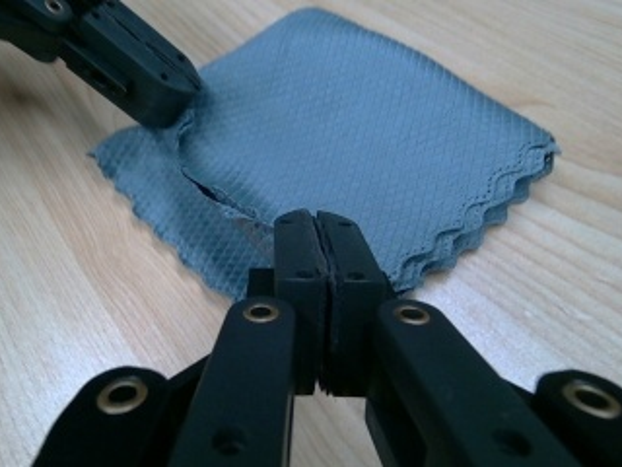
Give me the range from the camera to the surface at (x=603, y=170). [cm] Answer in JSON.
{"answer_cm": 15.6}
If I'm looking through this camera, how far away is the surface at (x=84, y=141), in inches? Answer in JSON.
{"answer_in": 6.7}
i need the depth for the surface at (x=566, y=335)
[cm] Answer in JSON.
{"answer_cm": 12.6}
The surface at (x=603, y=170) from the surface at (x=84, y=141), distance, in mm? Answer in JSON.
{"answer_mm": 199}
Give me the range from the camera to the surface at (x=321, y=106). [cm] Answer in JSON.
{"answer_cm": 16.3}
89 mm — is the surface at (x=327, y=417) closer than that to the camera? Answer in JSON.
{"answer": false}
